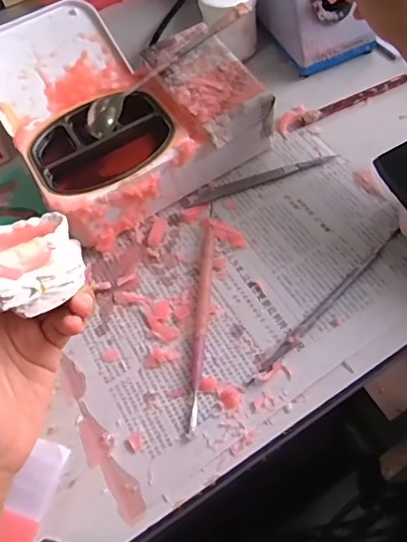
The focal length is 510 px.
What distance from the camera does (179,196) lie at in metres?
0.420

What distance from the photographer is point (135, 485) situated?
1.094ft

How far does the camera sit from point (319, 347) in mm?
355

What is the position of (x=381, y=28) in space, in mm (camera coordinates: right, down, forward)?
(126, -170, 335)

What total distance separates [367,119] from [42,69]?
0.993 ft

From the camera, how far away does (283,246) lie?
15.57 inches

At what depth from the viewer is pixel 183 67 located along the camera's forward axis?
1.350 feet

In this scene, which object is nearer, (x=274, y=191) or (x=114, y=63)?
(x=274, y=191)

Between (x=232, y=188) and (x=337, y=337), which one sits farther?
(x=232, y=188)

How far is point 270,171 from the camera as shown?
1.396 ft

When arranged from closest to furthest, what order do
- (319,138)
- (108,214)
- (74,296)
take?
(74,296)
(108,214)
(319,138)

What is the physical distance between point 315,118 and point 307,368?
0.225 metres

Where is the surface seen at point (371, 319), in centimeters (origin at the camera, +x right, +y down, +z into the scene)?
(11.7, 3.3, 36.0)

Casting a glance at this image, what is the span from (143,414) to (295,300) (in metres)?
0.128

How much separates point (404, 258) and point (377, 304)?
44 mm

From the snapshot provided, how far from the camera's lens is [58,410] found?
1.190 feet

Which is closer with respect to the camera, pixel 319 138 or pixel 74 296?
pixel 74 296

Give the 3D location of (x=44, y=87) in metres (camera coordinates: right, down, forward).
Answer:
(-0.146, -0.168, 0.454)

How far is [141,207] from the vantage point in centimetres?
41.1

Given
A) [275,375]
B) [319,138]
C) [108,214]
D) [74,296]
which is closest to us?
[74,296]

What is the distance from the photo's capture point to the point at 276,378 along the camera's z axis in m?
0.348

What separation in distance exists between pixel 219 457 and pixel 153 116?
25.6 cm

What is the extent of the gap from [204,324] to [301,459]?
1.290ft
